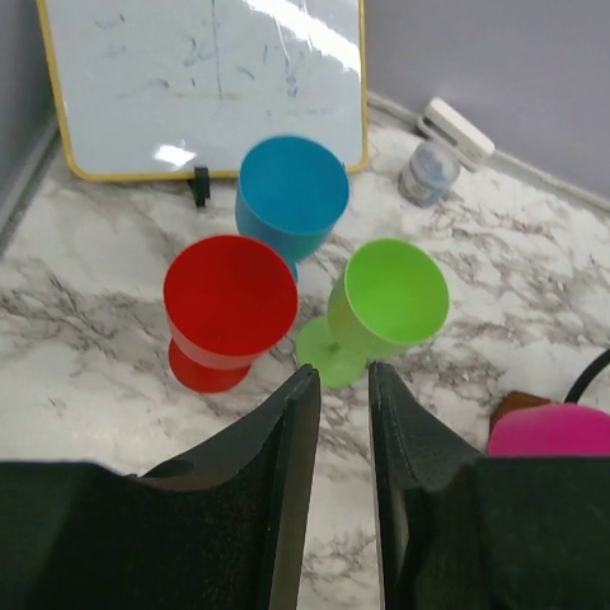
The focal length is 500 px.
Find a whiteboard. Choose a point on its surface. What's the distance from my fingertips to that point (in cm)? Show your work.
Where the fingertips would meet: at (343, 373), depth ≈ 14.9 cm
Whiteboard: at (169, 88), depth ≈ 45.9 cm
Ahead = object depth - fingertip depth = 45.9 - 14.9 = 31.0 cm
Right of the fingertips ≈ -17.7 cm
Down from the fingertips ≈ -22.6 cm
Distance = √(ahead² + right² + down²) = √(31.0² + (-17.7)² + (-22.6)²) = 42.2 cm
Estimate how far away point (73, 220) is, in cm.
45.7
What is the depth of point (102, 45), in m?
0.427
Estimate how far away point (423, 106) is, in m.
0.663
